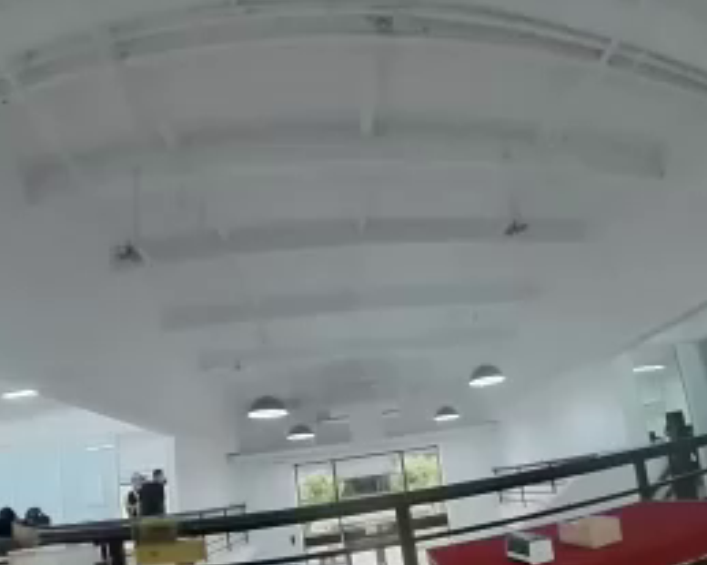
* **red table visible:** yes
